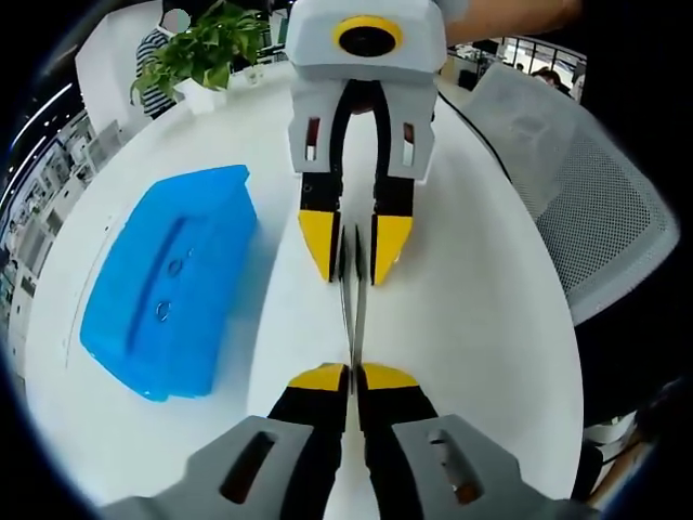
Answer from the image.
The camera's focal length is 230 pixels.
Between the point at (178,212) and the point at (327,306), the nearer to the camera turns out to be the point at (327,306).
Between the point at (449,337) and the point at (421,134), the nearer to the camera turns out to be the point at (421,134).
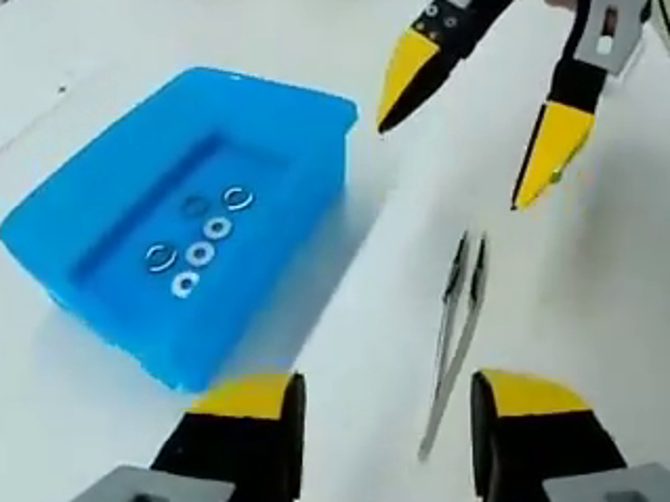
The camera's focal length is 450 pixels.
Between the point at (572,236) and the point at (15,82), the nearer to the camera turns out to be the point at (572,236).
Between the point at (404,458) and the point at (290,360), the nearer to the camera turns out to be the point at (404,458).
